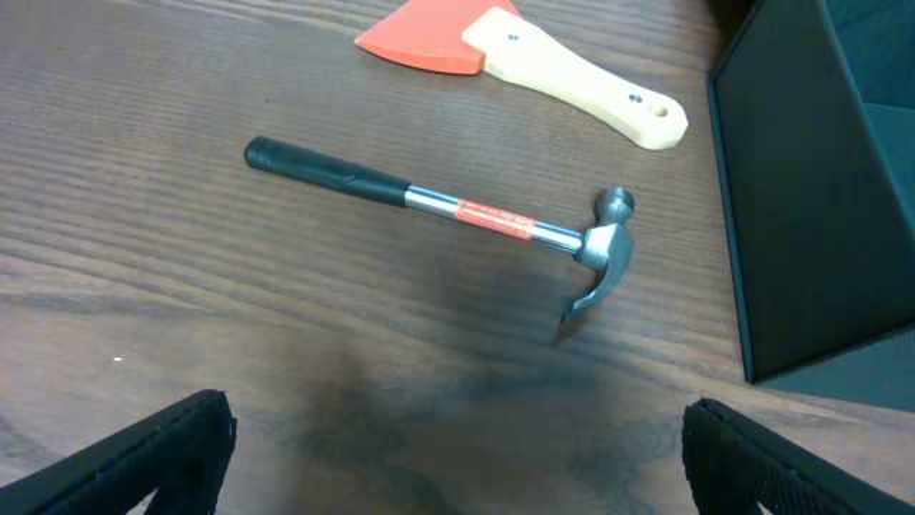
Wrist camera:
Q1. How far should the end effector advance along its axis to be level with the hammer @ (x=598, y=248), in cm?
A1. 10.7 cm forward.

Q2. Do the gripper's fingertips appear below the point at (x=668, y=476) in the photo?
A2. No.

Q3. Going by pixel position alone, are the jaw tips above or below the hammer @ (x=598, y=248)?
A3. In the 2D image, the jaw tips are below the hammer @ (x=598, y=248).

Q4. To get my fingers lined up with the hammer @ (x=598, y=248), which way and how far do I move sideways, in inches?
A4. Roughly 2.3 in to the right for the hammer @ (x=598, y=248).

